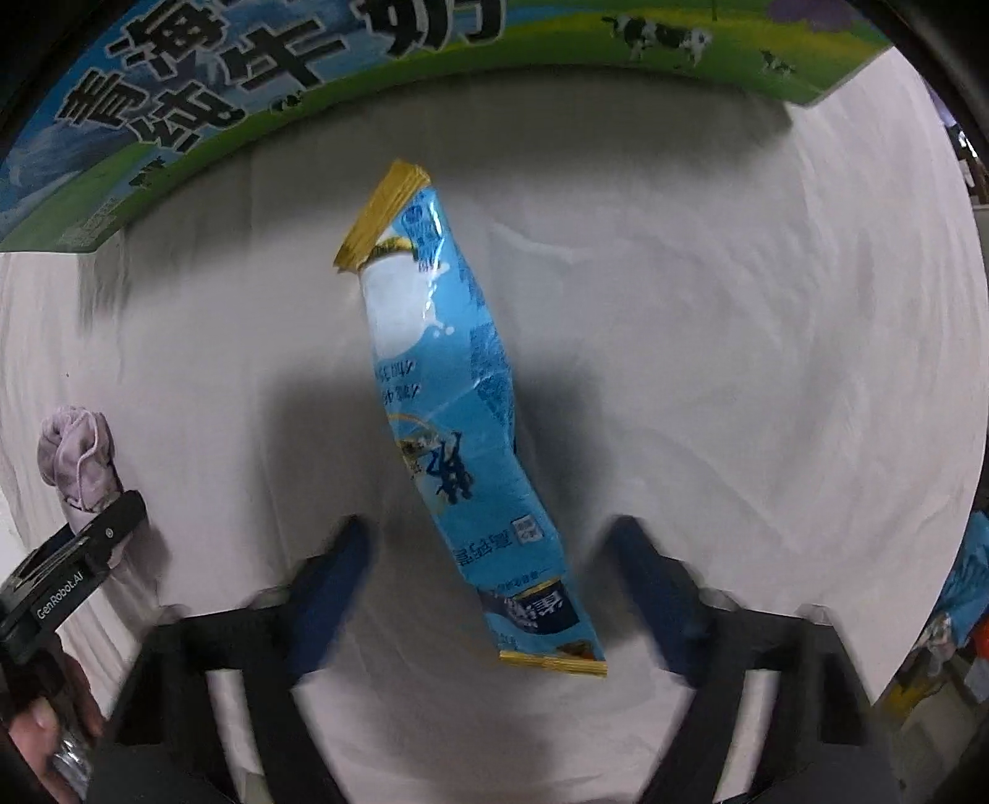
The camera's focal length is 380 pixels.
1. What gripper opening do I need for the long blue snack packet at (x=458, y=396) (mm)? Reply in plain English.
The long blue snack packet at (x=458, y=396) is approximately 26 millimetres in width.
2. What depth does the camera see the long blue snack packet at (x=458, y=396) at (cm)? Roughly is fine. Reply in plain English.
The range from the camera to the long blue snack packet at (x=458, y=396) is 8 centimetres.
